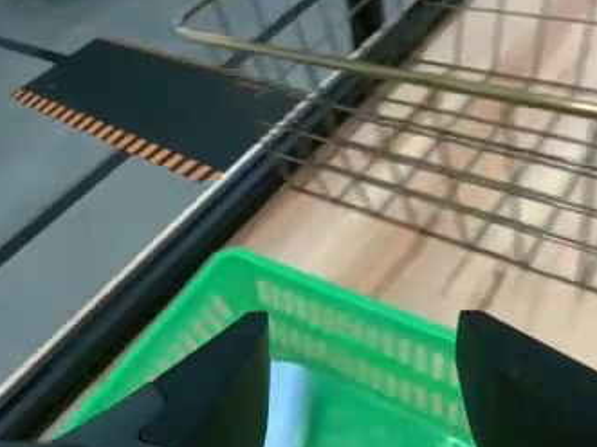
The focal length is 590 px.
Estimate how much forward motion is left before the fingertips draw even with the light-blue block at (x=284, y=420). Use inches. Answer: 3.4 in.
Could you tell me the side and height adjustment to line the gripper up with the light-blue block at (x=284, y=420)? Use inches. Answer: 0.9 in to the left, 3.4 in down.
